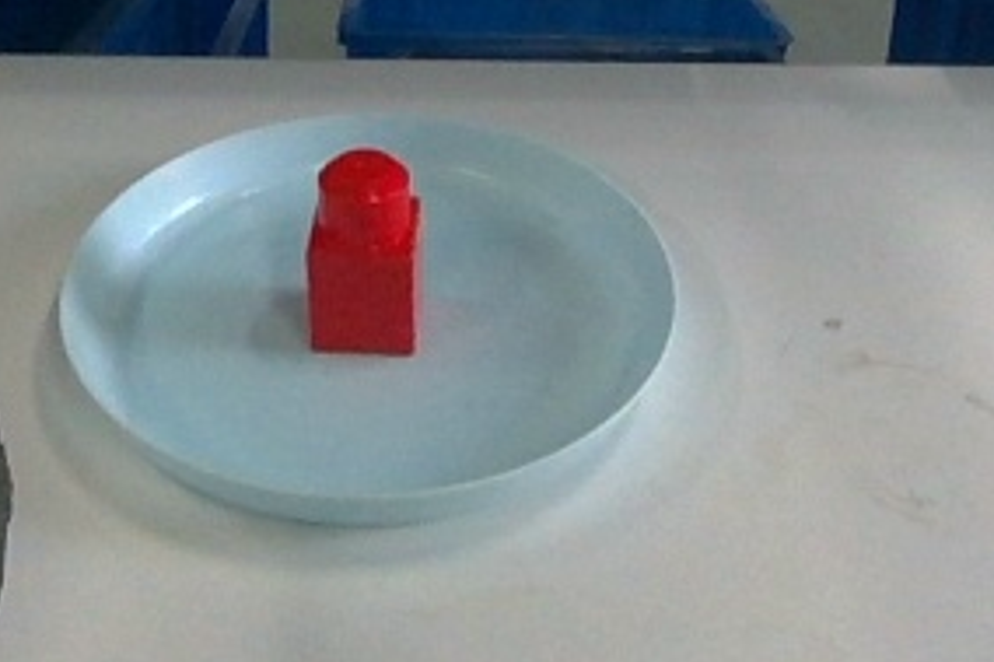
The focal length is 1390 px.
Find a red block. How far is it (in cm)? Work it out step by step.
Position in the image: (362, 253)
Edge pixels: (364, 148), (364, 352)
Size in the image = 352 − 148 = 204 px
Actual size ≈ 6.1 cm
Depth = focal length × actual size / size in the image = 1390 × 6.1 / 204 = 41.6 cm
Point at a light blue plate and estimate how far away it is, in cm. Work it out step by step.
Position in the image: (551, 299)
Edge pixels: (61, 320), (670, 320)
Size in the image = 670 − 61 = 609 px
Actual size ≈ 17.8 cm
Depth = focal length × actual size / size in the image = 1390 × 17.8 / 609 = 40.6 cm
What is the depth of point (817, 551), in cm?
35.4
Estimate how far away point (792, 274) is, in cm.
45.8
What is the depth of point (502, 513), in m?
0.36
